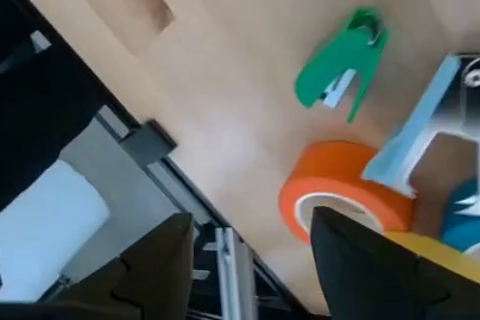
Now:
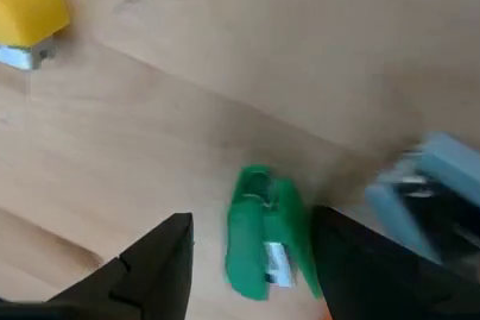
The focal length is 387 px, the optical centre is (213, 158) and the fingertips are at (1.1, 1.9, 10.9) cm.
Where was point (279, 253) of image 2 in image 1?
[346, 79]
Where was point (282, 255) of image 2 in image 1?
[347, 81]
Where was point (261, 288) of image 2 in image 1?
[313, 100]
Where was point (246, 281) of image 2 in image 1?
[308, 92]
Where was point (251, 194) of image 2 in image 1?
[365, 29]
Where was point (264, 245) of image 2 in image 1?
[347, 69]
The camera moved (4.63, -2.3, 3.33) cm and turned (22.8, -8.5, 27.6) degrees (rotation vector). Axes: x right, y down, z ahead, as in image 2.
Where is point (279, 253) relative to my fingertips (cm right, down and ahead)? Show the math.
In image 1: (346, 79)
Lens distortion: small
Corrected for the turn = (346, 79) rotated by (-22.8, 8.5, -27.6) degrees = (389, 161)
Disparity in x = 389 - 279 = 110 px
Pixels from centre = 389 - 213 = 176 px
Depth = (focal length * move right - pixels from centre * move ahead) / disparity = (387 * 4.63 - 176 * 3.33) / 110 = (1791.81 - 586.08) / 110 = 1205.73 / 110 = 11.0 cm
Right of the camera = (x - centre x) * depth / focal length = (279 - 213) * 11.0 / 387 = 1.9 cm
Down from the camera = (y - centre y) * depth / focal length = (253 - 158) * 11.0 / 387 = 2.7 cm
Offset = (right, down, depth) - fingertips = (1.9, 2.7, 11.0) - (1.1, 1.9, 10.9) = (0.8, 0.8, 0.1) cm
Would closing now pinch that exact spot? yes
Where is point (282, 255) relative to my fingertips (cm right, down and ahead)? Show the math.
In image 1: (347, 81)
Lens distortion: small
Corrected for the turn = (347, 81) rotated by (-22.8, 8.5, -27.6) degrees = (392, 162)
Disparity in x = 392 - 282 = 110 px
Pixels from centre = 392 - 213 = 179 px
Depth = (focal length * move right - pixels from centre * move ahead) / disparity = (387 * 4.63 - 179 * 3.33) / 110 = (1791.81 - 596.07) / 110 = 1195.74 / 110 = 10.9 cm
Right of the camera = (x - centre x) * depth / focal length = (282 - 213) * 10.9 / 387 = 1.9 cm
Down from the camera = (y - centre y) * depth / focal length = (255 - 158) * 10.9 / 387 = 2.7 cm
Offset = (right, down, depth) - fingertips = (1.9, 2.7, 10.9) - (1.1, 1.9, 10.9) = (0.8, 0.8, 0.0) cm
Would closing now pinch that exact spot? yes
